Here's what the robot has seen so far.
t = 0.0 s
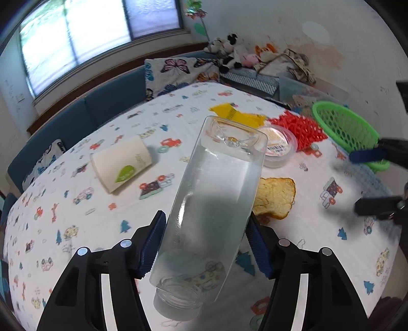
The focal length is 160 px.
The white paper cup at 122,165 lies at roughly 19.6 centimeters from the camera.
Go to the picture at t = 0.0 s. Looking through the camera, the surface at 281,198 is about 15.1 centimeters away.
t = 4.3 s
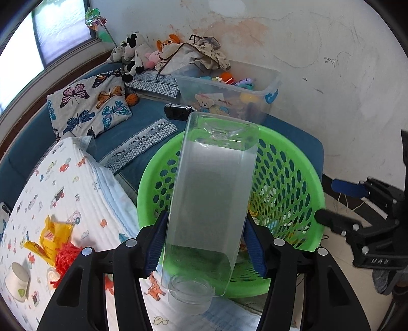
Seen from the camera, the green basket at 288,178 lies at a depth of 25.8 centimeters.
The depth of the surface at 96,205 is 20.1 centimeters.
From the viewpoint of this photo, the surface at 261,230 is 8.8 centimeters away.
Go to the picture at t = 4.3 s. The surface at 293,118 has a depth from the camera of 68.6 centimeters.
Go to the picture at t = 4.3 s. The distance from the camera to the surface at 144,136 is 73.4 centimeters.
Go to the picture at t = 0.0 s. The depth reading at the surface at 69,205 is 21.0 centimeters.
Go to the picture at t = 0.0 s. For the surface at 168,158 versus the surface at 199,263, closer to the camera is the surface at 199,263.
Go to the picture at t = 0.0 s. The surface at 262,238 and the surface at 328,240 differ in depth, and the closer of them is the surface at 262,238.
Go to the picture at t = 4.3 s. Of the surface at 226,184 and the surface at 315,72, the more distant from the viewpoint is the surface at 315,72.
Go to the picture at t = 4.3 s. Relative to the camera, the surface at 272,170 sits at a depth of 29.2 centimeters.
